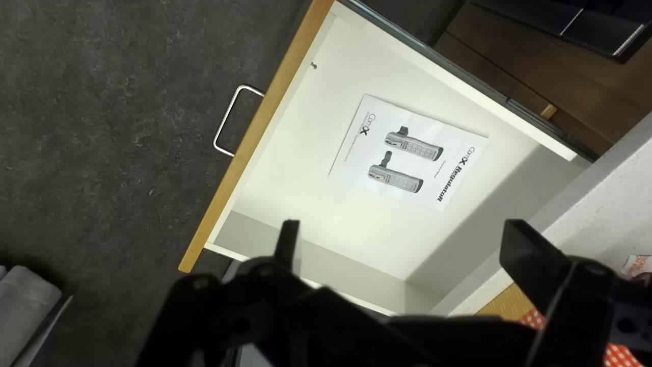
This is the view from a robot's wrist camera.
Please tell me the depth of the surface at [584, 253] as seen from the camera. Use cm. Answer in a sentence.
Its depth is about 50.6 cm.
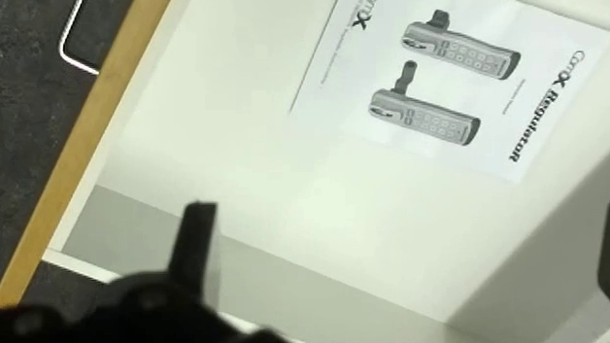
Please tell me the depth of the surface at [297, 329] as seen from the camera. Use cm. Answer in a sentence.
Its depth is about 60.8 cm.
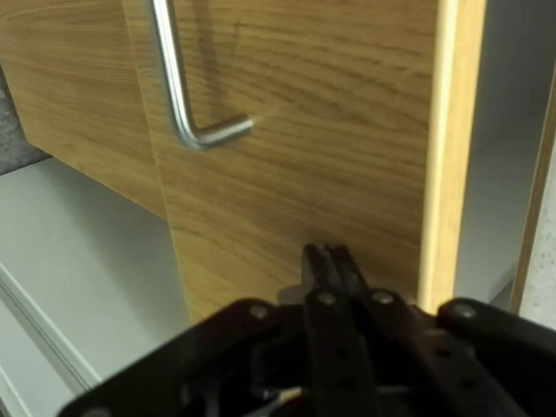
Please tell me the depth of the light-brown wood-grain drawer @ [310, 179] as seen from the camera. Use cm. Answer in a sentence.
Its depth is about 16.9 cm.
